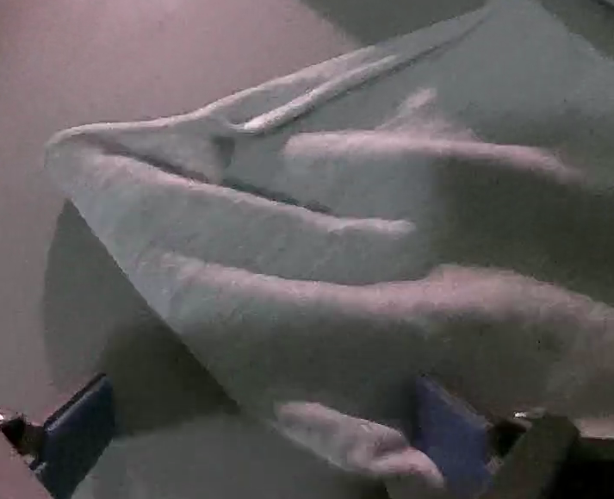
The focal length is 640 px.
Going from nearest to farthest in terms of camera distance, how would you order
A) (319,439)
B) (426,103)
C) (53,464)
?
(53,464) → (319,439) → (426,103)

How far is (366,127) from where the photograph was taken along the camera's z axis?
0.765 ft

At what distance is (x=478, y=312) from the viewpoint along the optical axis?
17.6cm

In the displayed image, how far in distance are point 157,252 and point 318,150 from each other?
6.7 centimetres

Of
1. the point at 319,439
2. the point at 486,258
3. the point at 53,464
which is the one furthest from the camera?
the point at 486,258

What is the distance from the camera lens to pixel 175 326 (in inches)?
6.81

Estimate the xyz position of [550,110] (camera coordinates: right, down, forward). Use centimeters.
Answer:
(9.9, -5.5, 24.4)

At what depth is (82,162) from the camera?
19.5 centimetres

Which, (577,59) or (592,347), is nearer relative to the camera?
(592,347)

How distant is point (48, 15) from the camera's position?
28.7 centimetres

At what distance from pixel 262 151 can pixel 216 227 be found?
1.59 inches

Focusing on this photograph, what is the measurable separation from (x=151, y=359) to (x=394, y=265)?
0.08m

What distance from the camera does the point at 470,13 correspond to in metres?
0.29

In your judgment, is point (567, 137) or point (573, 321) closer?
point (573, 321)

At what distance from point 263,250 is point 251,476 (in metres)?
0.07

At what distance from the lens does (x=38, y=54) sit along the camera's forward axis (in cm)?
26.4

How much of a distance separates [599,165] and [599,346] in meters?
0.08

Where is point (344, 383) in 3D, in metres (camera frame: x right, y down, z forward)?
(0.010, 0.035, 0.165)

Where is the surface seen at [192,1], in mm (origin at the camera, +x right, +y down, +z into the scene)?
(-54, -119, 291)

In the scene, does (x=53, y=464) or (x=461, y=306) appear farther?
(x=461, y=306)

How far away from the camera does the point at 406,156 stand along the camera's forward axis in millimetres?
215

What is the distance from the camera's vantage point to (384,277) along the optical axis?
19.0 cm
